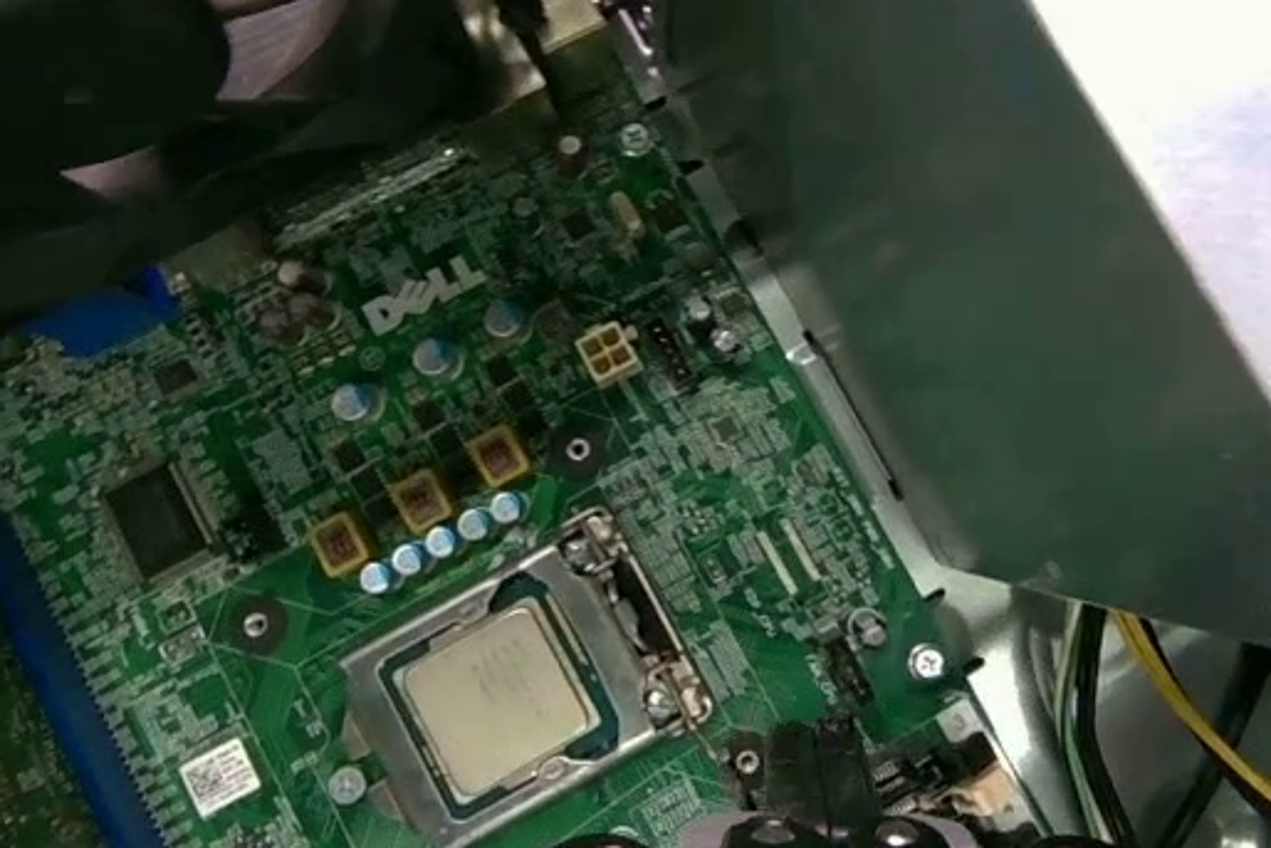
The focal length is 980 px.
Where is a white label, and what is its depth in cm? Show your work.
Position in the image: (221, 775)
Endpoints: (191, 793), (250, 763)
Size in the image = sqrt((250 - 191)^2 + (793 - 763)^2) = 66 px
Physical size: about 1.3 cm
Distance from the camera = focal length * physical size / size in the image = 980 * 1.3 / 66 = 19.3 cm
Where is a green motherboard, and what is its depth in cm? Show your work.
Position in the image: (490, 349)
Endpoints: (111, 731), (793, 369)
Size in the image = sqrt((793 - 111)^2 + (731 - 369)^2) = 772 px
Physical size: about 15.9 cm
Distance from the camera = focal length * physical size / size in the image = 980 * 15.9 / 772 = 20.2 cm
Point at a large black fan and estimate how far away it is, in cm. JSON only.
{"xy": [144, 100], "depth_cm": 12.5}
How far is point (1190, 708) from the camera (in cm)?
18.0
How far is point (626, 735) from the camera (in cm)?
20.0
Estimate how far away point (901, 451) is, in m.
0.202
